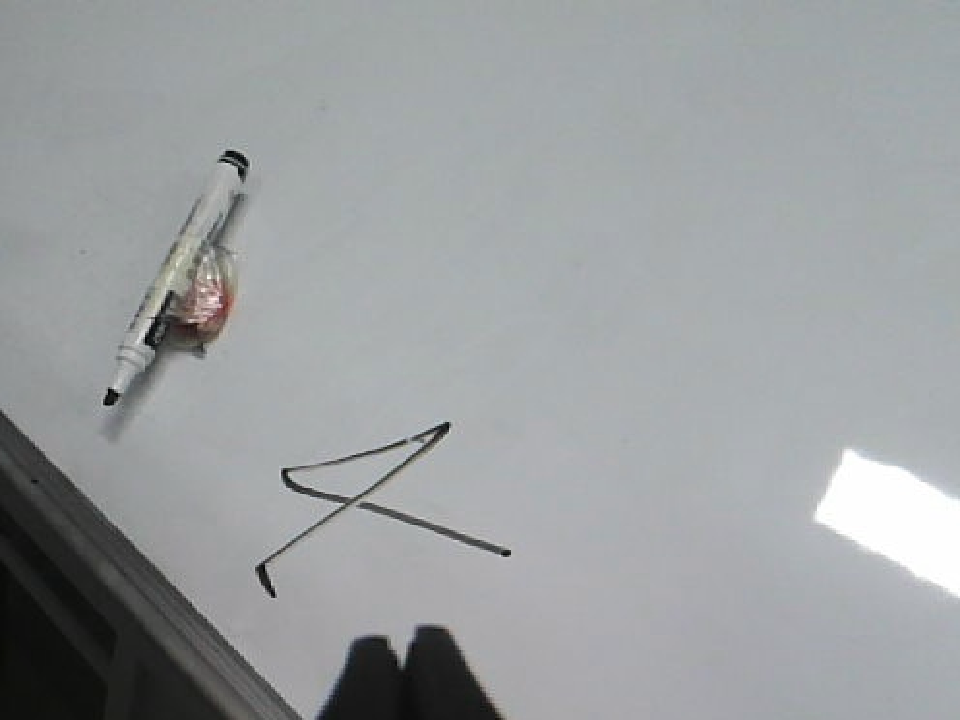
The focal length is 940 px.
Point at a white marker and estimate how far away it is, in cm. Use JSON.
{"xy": [211, 211], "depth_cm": 44.8}
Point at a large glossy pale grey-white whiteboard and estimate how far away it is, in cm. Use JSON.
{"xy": [688, 252], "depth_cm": 38.3}
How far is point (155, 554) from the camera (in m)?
0.39
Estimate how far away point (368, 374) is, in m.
0.40
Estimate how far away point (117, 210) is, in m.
0.50
